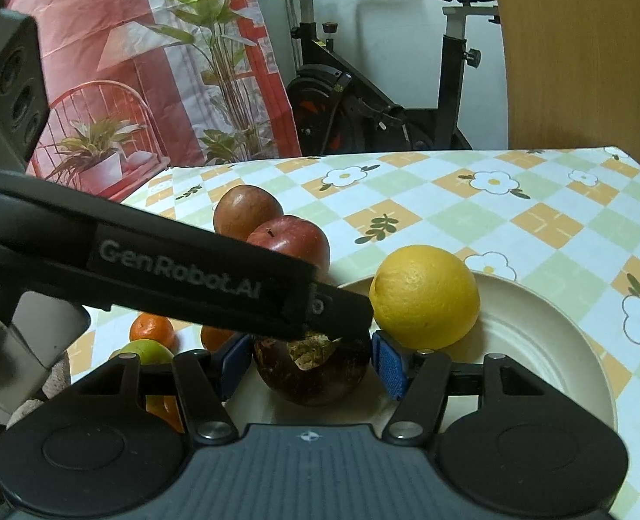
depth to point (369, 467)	4.7 cm.
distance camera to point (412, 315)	14.5 cm.
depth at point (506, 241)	22.9 cm.
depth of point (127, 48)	66.9 cm.
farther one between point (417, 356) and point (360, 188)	Point (360, 188).
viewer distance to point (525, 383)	6.9 cm.
